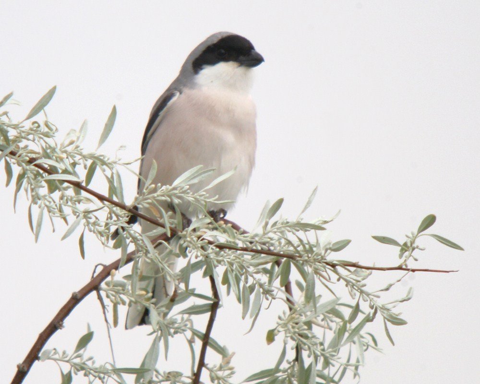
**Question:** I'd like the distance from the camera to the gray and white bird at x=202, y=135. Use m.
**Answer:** That's 0.550 metres.

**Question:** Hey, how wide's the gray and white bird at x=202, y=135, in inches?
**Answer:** Roughly 2.7 inches.

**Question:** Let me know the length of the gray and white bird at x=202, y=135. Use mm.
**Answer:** Around 188 millimetres long.

